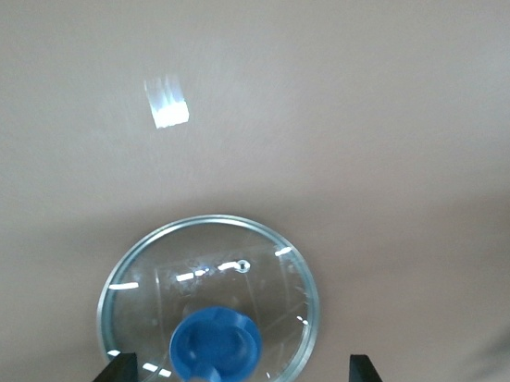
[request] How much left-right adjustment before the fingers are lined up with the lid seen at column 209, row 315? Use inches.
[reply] left by 1.2 in
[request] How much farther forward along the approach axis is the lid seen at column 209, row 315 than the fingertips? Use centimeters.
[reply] 8.8 cm
